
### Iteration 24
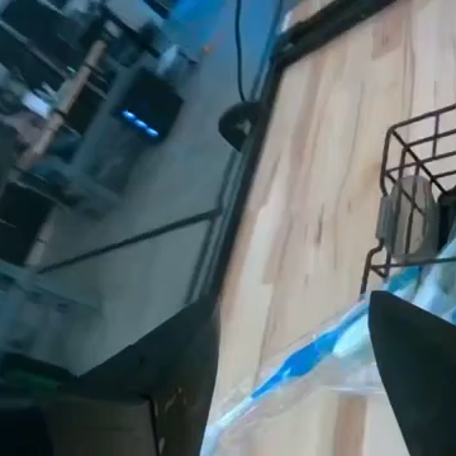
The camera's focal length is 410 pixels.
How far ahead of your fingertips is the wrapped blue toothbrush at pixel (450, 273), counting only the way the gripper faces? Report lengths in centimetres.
9.9
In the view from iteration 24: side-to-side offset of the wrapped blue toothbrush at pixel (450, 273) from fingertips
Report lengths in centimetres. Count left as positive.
-8.9

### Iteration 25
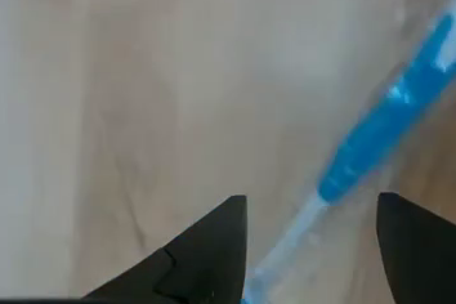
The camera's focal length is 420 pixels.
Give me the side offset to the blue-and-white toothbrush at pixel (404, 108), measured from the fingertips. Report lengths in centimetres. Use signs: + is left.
-2.5

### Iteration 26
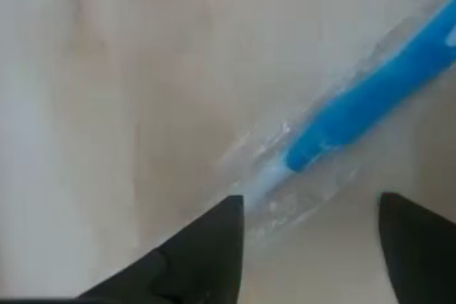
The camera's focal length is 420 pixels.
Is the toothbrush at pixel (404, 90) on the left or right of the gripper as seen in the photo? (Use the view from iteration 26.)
right
